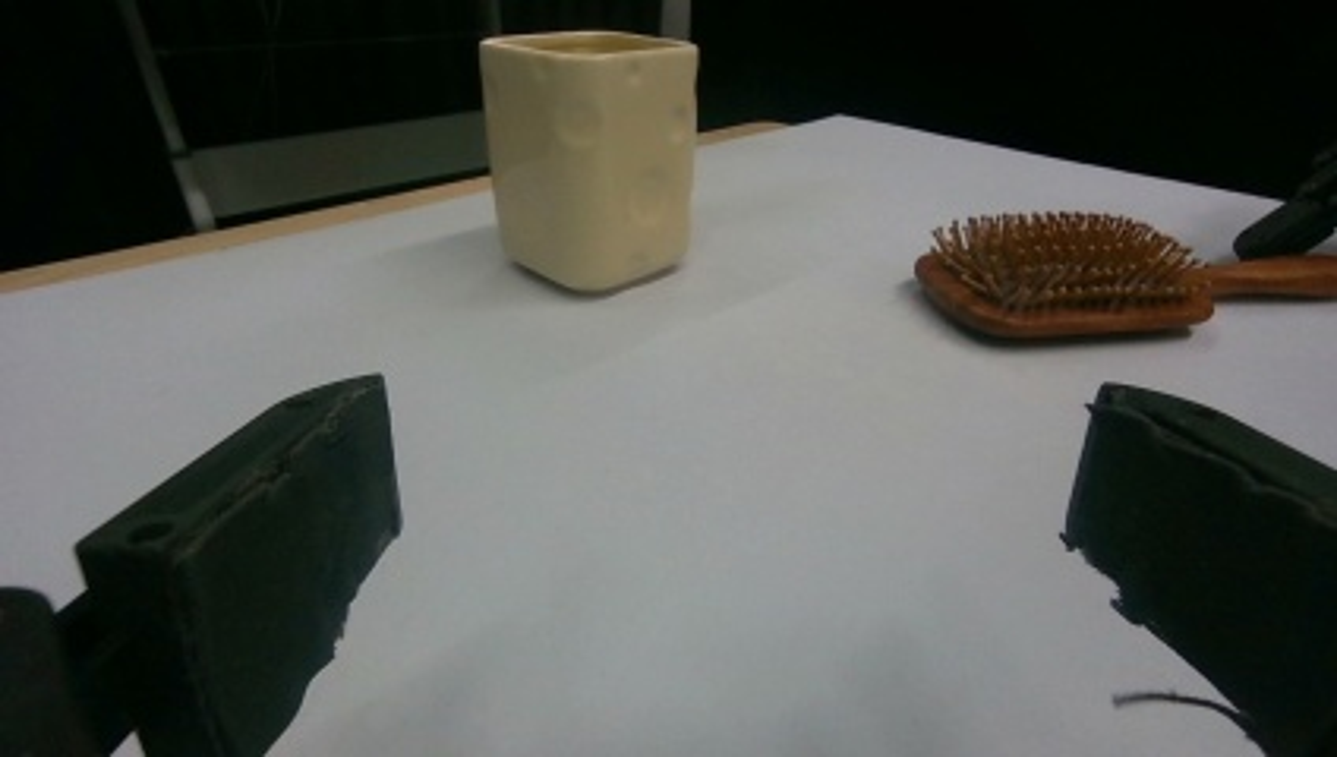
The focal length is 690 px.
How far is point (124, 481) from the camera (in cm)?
21.5
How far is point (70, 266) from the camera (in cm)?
40.5
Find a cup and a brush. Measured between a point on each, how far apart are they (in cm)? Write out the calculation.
Cup: pixel (588, 156), depth ≈ 29.7 cm
Brush: pixel (1057, 275), depth ≈ 30.7 cm
Offset across the image ≈ 21.7 cm
Depth offset = 30.7 - 29.7 = 1.0 cm
Distance = √(offset across the image² + depth offset²) = √(21.7² + 1.0²) = 21.7 cm
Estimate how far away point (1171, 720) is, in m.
0.157
